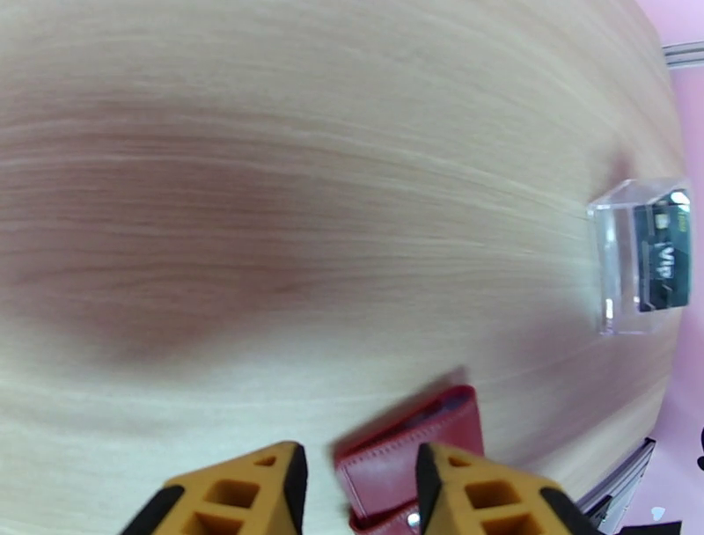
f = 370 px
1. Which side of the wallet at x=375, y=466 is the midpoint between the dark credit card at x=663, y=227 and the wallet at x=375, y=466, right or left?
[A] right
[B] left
[A] right
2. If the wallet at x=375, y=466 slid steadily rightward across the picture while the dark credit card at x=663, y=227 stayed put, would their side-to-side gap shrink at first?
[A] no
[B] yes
[B] yes
